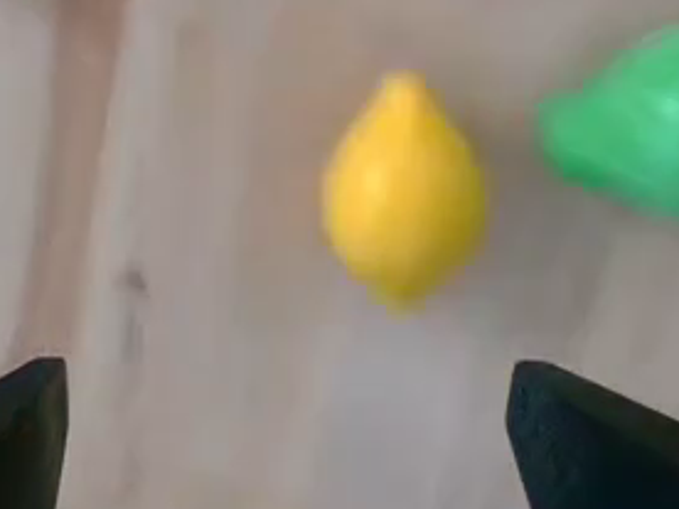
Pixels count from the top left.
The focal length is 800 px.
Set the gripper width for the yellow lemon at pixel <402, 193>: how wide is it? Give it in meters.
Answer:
0.046 meters
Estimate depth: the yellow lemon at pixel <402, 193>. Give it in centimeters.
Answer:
20.7 centimeters
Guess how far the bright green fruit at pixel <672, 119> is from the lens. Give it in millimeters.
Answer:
182 millimeters
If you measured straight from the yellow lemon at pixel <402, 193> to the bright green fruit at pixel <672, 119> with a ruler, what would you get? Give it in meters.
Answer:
0.064 meters
